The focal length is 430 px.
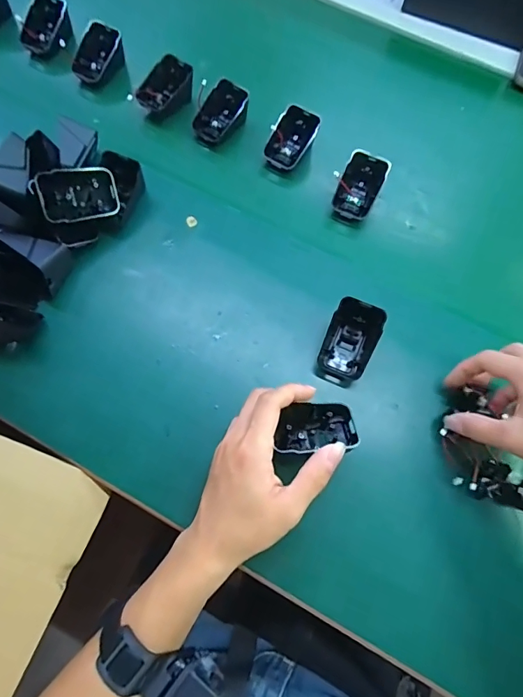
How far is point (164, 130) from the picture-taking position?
52.1cm

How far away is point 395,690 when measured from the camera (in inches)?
16.95

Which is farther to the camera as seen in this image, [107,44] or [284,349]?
[107,44]

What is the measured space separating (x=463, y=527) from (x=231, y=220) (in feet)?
1.198

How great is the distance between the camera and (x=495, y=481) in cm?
35.8

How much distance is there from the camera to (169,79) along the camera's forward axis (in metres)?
0.507

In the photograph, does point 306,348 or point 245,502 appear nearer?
point 245,502

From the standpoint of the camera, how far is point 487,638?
13.24 inches

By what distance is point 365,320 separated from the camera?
38.6cm

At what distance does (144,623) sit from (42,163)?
403mm

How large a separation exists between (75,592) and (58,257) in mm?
289

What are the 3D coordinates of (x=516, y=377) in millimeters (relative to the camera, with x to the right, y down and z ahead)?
(190, 22, 322)

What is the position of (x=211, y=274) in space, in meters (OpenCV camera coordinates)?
(-0.051, -0.075, 0.438)

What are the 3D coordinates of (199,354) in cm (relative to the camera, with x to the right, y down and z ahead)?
(-5.9, 0.6, 40.6)

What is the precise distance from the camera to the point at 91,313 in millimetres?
410

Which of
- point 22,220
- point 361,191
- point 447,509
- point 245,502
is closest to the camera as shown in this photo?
point 245,502

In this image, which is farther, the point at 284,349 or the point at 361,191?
the point at 361,191

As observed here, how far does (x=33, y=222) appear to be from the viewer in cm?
42.7

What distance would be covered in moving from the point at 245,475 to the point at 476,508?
0.684 feet

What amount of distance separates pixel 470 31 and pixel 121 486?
74.8cm

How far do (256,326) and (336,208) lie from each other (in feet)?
0.550

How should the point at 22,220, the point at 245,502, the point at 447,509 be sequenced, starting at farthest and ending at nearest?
the point at 22,220 → the point at 447,509 → the point at 245,502

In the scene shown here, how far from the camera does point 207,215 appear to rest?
18.04 inches
